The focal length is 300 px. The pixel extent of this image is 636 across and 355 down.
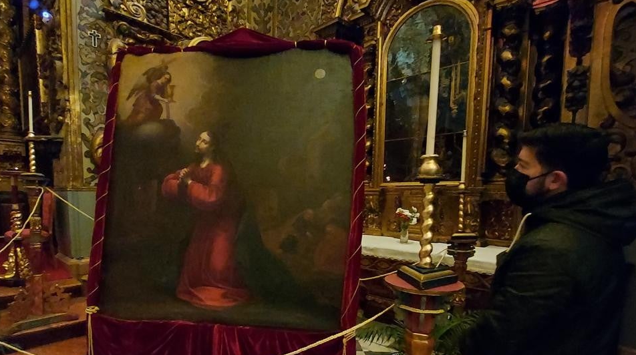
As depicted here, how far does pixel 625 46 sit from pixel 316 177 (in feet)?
10.9

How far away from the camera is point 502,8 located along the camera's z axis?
3.76 metres

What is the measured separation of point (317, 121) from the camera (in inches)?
75.2

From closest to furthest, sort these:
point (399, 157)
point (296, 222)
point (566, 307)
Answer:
point (566, 307), point (296, 222), point (399, 157)

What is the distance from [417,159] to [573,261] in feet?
10.4

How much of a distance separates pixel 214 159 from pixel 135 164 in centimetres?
59

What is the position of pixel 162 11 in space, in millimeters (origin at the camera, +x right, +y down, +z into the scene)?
(-2670, -2847, 4787)

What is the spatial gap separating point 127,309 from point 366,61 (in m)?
4.58

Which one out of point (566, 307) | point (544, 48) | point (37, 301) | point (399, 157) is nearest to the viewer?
point (566, 307)

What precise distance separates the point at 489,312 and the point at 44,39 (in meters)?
6.09

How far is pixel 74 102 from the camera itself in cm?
381

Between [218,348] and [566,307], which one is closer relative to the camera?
[566,307]

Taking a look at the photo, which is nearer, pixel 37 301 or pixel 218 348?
pixel 218 348

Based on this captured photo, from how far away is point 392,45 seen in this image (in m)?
4.68

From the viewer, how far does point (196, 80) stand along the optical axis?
2.02 meters

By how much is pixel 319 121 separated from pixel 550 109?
299cm

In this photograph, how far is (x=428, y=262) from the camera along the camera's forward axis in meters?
1.38

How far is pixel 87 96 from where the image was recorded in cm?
393

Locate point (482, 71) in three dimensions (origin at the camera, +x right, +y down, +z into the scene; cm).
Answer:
(200, -133, 387)

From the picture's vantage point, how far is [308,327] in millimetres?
1862

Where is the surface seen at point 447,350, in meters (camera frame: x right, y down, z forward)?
(0.89, 1.21, 2.25)

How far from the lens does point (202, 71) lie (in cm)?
203

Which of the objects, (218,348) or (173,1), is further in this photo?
(173,1)
